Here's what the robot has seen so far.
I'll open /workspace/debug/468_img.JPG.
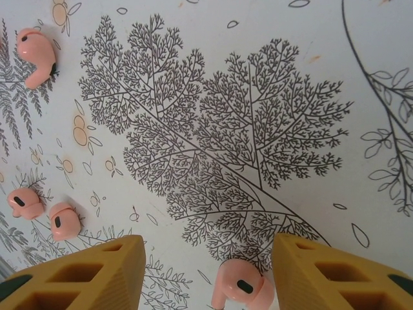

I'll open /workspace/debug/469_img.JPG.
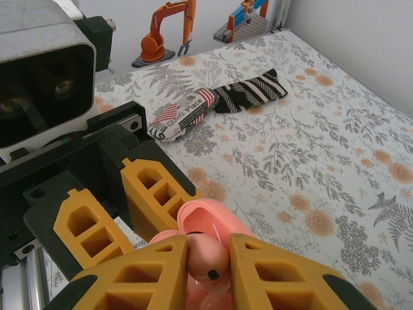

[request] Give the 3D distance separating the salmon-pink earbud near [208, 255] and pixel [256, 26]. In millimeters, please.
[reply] roughly 831 mm
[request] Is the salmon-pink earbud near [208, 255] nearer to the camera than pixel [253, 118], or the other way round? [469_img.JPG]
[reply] The salmon-pink earbud near [208, 255] is closer to the camera.
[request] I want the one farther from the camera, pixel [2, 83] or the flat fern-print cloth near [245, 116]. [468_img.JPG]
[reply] I think pixel [2, 83].
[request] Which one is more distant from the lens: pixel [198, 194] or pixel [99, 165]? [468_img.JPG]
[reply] Looks like pixel [99, 165].
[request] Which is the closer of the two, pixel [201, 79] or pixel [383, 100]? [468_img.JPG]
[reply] It's pixel [383, 100].
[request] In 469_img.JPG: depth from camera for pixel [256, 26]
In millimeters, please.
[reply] 780 mm, roughly.
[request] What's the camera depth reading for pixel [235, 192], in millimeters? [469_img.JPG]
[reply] 418 mm from the camera.
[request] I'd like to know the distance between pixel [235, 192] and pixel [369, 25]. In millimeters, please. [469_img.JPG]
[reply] I'd say 526 mm.
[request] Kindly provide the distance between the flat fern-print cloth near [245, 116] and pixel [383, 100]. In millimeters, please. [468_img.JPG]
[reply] I get 41 mm.
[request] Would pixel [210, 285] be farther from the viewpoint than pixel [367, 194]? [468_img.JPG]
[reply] yes
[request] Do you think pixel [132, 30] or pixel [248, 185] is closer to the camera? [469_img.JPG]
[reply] Closer: pixel [248, 185]
